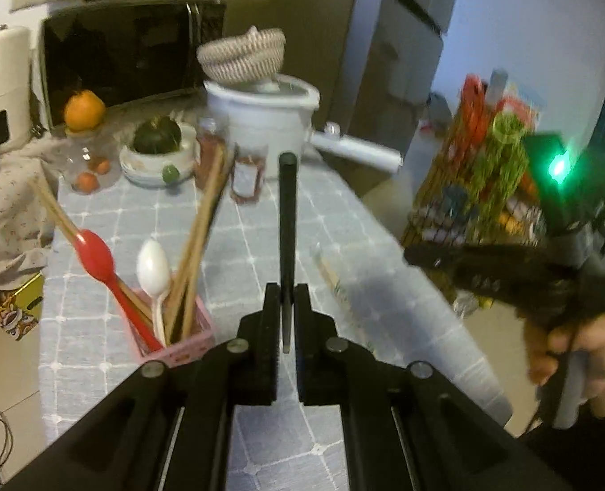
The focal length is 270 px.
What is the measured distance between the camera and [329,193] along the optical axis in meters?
0.559

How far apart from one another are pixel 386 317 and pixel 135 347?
320 mm

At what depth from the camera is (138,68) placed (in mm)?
414

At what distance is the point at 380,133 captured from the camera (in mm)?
863

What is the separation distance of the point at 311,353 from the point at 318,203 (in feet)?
1.534

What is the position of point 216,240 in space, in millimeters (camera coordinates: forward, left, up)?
(413, 133, 7)

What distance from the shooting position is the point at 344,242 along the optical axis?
18.47 inches

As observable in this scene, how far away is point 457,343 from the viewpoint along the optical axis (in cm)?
35.1

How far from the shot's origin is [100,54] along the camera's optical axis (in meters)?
0.325

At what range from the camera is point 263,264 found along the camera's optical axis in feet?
1.317

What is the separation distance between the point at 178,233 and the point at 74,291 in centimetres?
19.1

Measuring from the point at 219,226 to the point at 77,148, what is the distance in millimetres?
323

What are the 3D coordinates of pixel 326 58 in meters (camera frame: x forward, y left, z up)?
(0.577, -0.069, 0.473)

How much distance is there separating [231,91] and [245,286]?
1.086ft

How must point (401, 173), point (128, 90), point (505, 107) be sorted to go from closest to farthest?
1. point (505, 107)
2. point (128, 90)
3. point (401, 173)

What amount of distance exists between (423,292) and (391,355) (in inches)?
5.41

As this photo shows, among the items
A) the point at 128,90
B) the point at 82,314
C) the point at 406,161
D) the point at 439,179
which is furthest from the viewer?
the point at 406,161

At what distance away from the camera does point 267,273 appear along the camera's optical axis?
0.393m

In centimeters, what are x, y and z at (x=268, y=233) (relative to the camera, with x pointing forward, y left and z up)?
(44.9, 5.6, 1.9)

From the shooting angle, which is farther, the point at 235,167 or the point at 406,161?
the point at 406,161

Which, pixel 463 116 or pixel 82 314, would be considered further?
pixel 463 116

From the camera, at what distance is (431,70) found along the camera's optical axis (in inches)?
37.48

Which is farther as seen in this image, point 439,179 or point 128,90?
point 439,179
